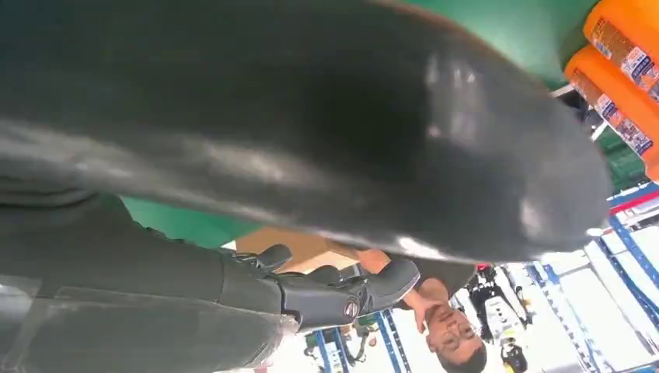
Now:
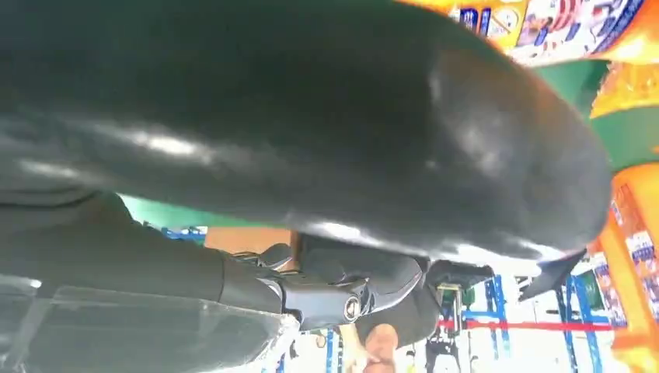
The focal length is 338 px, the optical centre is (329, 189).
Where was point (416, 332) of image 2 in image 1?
[460, 276]
